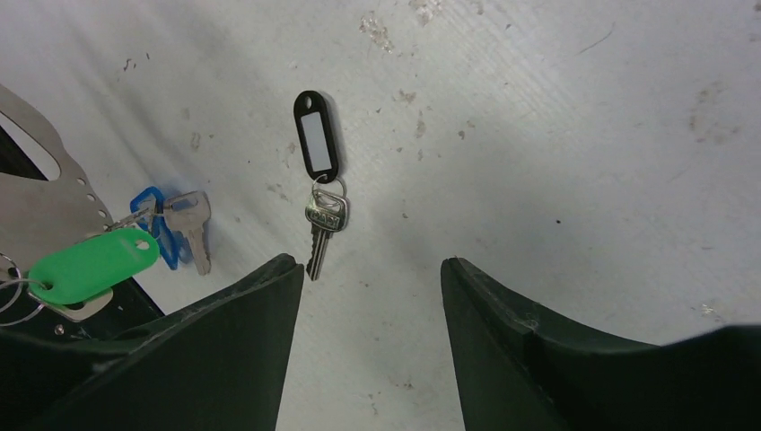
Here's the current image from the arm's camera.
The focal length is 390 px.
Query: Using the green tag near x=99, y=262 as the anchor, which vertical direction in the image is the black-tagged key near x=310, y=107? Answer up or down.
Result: up
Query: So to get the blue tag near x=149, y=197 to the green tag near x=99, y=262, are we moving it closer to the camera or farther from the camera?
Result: closer
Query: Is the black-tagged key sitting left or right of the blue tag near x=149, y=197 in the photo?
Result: right
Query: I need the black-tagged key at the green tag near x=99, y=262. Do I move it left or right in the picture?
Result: left
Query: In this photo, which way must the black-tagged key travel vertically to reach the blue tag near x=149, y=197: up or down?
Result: down
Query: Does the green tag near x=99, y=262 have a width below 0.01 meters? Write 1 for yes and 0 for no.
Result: 0
